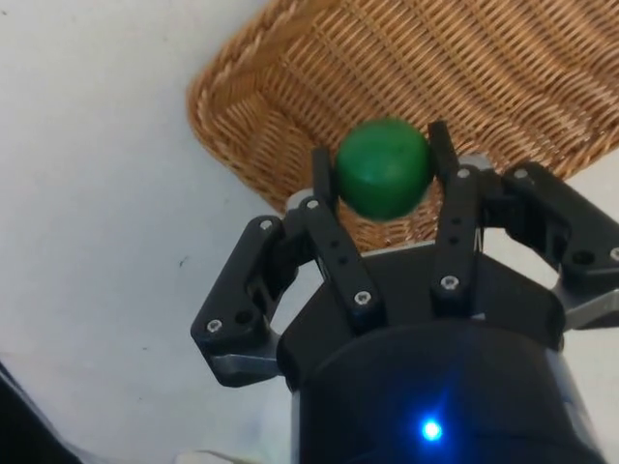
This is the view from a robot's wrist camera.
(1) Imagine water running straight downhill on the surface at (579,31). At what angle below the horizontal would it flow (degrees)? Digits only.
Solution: 3
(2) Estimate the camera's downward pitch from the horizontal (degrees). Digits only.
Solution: 50
